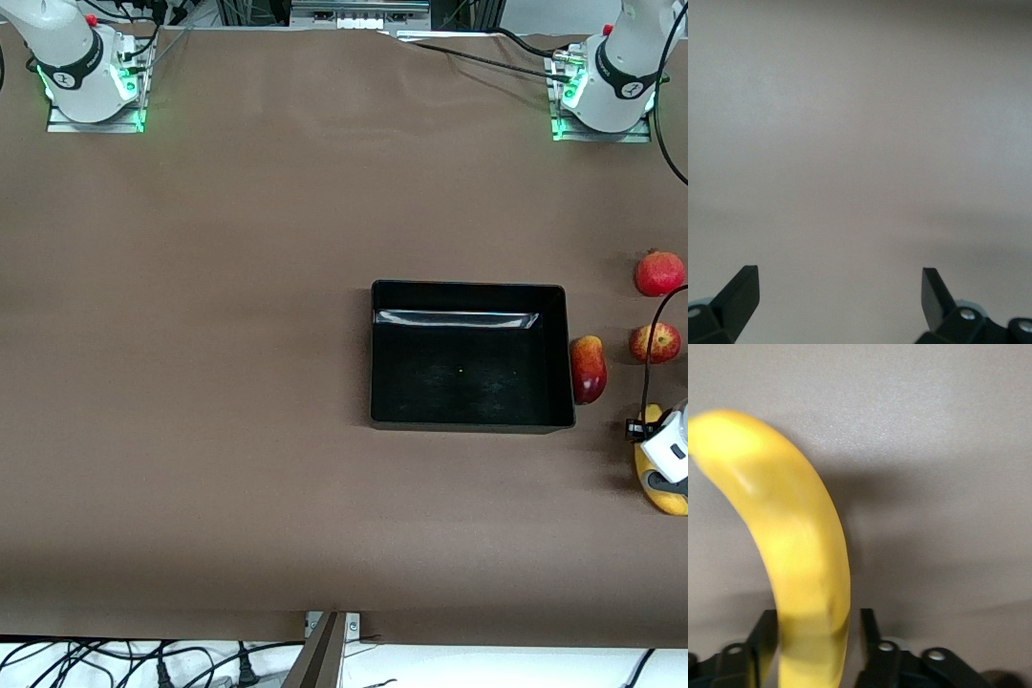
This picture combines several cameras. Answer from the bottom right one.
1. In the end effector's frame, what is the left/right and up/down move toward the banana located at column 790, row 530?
0.3 inches to the left, then 2.4 inches up
